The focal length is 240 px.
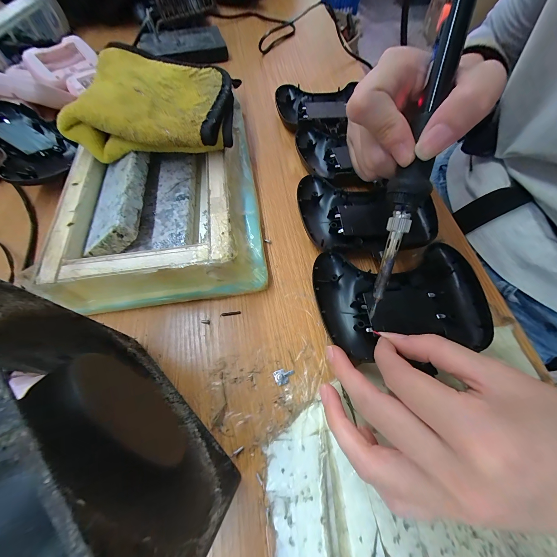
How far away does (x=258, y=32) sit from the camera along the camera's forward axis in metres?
0.454

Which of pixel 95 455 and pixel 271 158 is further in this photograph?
pixel 271 158

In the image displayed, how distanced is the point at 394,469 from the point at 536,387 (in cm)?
7.5

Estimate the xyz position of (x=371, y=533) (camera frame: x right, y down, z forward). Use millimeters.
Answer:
(52, 142, 135)

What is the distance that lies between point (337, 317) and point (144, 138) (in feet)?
0.696

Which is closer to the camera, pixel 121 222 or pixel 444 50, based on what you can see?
pixel 444 50

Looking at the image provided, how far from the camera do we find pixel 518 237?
249mm

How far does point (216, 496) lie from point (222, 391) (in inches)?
2.44

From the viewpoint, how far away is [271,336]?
18.8cm

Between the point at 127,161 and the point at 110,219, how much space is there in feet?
0.207

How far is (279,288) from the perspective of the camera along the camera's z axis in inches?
8.13

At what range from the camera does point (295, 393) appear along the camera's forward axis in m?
0.169

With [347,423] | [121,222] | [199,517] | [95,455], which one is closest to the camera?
[95,455]

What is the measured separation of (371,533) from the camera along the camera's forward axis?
135 mm

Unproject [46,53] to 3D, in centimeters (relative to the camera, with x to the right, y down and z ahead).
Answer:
(-30.5, -29.5, 31.8)

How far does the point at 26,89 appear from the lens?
28.1 cm

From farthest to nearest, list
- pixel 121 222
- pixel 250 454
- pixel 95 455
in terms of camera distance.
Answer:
1. pixel 121 222
2. pixel 250 454
3. pixel 95 455

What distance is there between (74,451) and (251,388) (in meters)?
0.106

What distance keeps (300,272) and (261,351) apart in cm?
7.5

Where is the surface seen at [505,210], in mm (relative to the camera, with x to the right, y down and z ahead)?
(234, -70, 250)

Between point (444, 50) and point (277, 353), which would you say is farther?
point (277, 353)

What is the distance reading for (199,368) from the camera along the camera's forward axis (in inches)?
6.95

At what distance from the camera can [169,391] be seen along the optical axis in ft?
0.549
